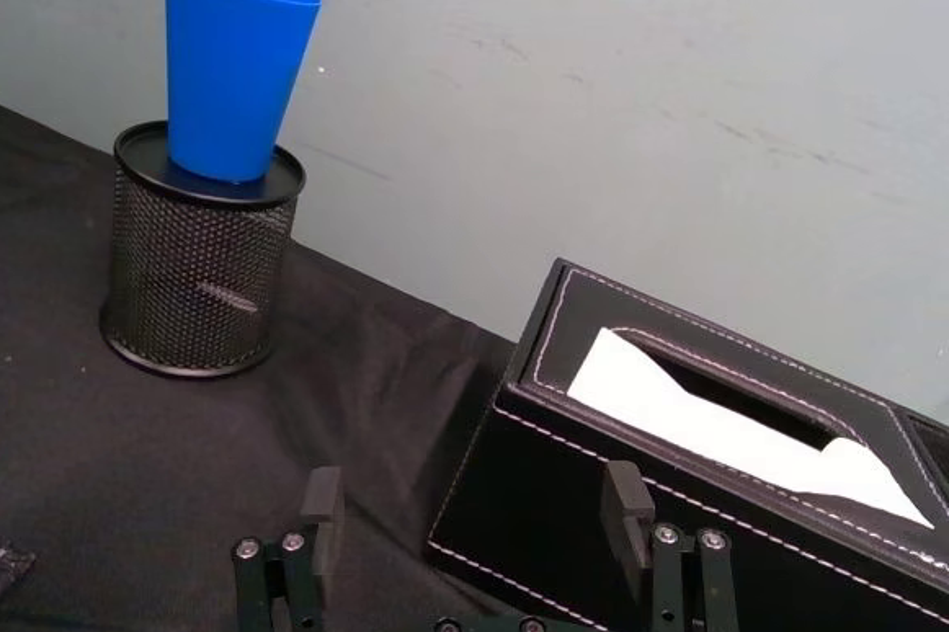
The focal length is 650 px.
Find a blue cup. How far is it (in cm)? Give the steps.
Location: (239, 25)
Edge pixels: (167, 54), (290, 92)
Span in the image = √((290 − 167)² + (92 − 54)²) = 129 px
Physical span ≈ 5.1 cm
Depth = focal length × physical span ÷ span in the image = 650 × 5.1 ÷ 129 = 25.7 cm
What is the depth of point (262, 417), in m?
0.30
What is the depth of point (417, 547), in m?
0.26
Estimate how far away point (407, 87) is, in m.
0.69
